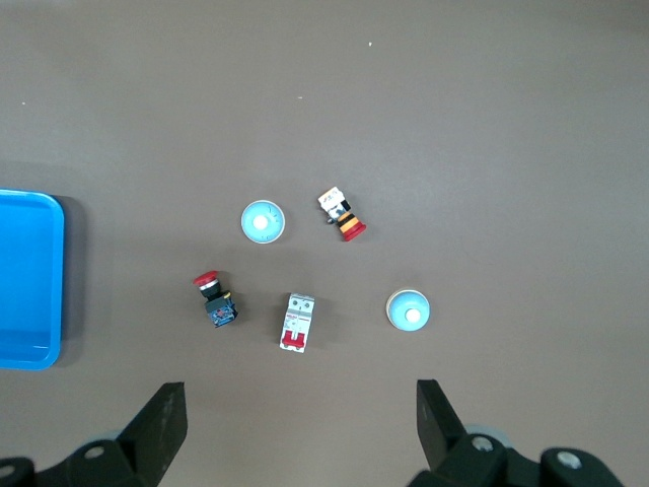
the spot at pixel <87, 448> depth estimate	10 centimeters
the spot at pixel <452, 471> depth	9 centimeters
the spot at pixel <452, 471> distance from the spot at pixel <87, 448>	9 centimeters
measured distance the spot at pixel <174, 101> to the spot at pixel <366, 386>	52 centimeters
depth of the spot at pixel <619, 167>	58 centimeters
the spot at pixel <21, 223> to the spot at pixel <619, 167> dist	90 centimeters
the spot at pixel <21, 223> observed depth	58 centimeters
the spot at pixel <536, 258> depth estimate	60 centimeters
